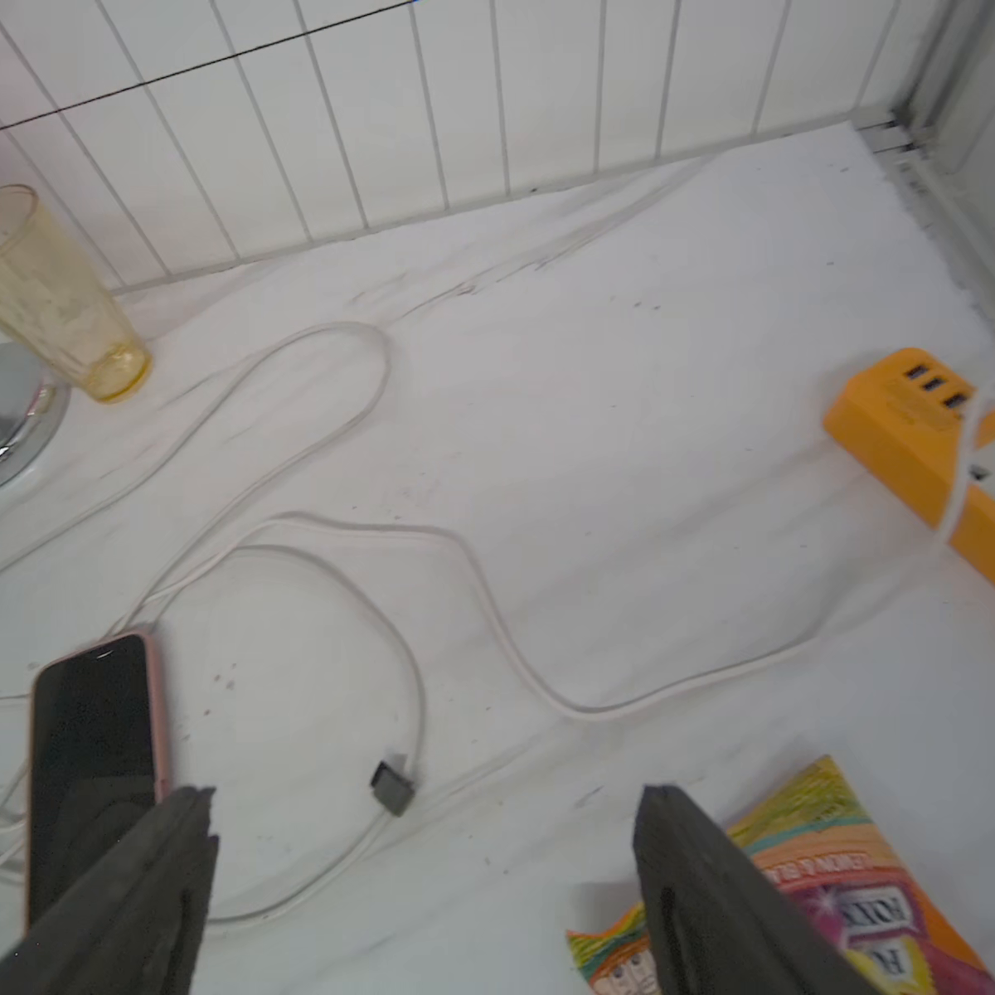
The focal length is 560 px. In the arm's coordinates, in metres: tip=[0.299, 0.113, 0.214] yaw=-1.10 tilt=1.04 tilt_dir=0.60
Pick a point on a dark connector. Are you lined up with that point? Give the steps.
Dark connector: at (393, 788)
Where the gripper would land if it went straight down: (527, 852)
Error right in the image ≈ -0.062 m
Error up in the image ≈ 0.025 m
Image right, in the arm's axes = (cos(yaw), sin(yaw)) = (cos(-1.10), sin(-1.10)) = (0.454, -0.891)
Image up, in the arm's axes = (-sin(yaw), cos(yaw)) = (0.891, 0.454)
Move = error right × image right + error up × image up = -0.062 × (0.454, -0.891) + 0.025 × (0.891, 0.454) = (-0.006, 0.067) m
Target = tip + move = (0.299, 0.113) + (-0.006, 0.067) = (0.293, 0.180) m
Distance to move = √((-0.006)² + 0.067²) = 0.067 m
Lined up (within 0.02 m)? 0.067 ≥ 0.02, so no
